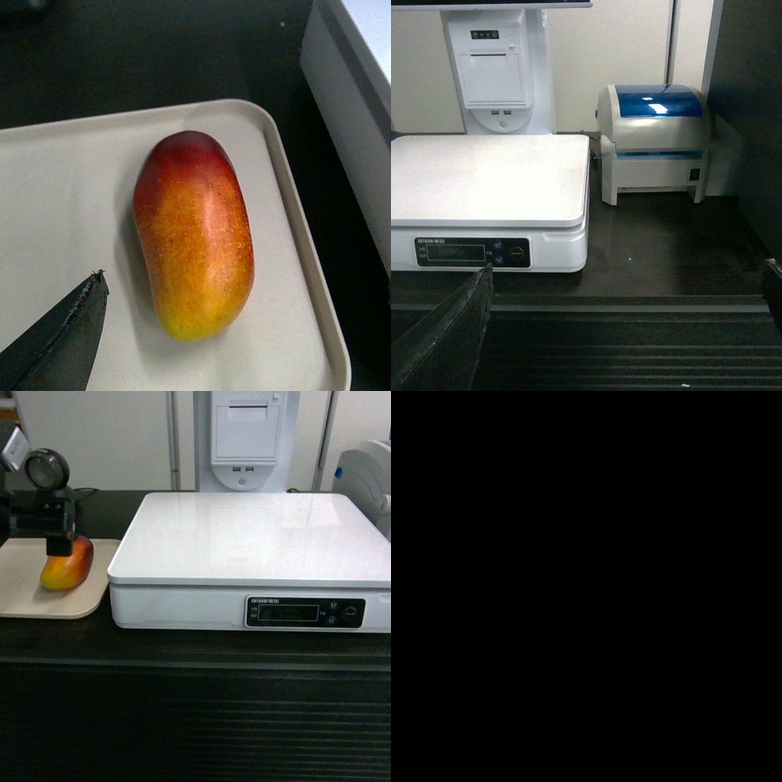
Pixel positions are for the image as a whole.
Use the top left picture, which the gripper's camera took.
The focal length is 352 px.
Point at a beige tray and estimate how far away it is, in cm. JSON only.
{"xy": [34, 213], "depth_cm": 23.3}
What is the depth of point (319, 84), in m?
0.237
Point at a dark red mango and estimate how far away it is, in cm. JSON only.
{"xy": [194, 234], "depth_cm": 16.5}
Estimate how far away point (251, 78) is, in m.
0.290
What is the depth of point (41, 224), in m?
0.229
